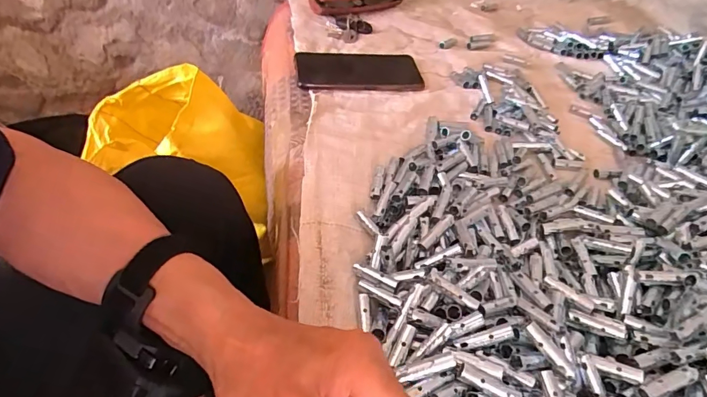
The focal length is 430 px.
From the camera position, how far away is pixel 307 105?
51.4cm

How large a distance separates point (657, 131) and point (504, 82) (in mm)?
197

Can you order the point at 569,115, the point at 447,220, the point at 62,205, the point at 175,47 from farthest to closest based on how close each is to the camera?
1. the point at 175,47
2. the point at 569,115
3. the point at 447,220
4. the point at 62,205

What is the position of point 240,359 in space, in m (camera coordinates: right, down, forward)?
(-0.054, 0.078, 0.210)

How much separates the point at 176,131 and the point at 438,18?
456mm

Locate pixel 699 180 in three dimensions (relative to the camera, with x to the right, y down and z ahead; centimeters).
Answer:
(37.4, -2.0, 44.7)

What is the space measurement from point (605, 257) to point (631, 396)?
0.13m

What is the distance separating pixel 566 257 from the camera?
15.31 inches

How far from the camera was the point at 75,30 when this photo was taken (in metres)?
0.76

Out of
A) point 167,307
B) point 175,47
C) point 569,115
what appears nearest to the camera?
point 167,307

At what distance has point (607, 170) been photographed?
483 millimetres

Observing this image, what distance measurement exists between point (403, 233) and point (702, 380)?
0.23 m

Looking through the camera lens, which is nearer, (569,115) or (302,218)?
(302,218)

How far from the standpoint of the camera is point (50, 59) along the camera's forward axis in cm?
80.1

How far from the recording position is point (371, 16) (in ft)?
2.24

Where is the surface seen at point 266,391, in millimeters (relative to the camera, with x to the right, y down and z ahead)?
(-39, 87, 195)

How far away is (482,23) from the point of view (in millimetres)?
705

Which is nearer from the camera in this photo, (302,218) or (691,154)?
(302,218)

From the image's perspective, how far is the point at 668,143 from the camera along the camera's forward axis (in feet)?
1.63

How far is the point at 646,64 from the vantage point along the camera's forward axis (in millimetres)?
629

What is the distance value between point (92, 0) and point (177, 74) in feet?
0.92

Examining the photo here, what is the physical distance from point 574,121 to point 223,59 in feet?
2.11

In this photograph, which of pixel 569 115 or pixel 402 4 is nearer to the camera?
pixel 569 115
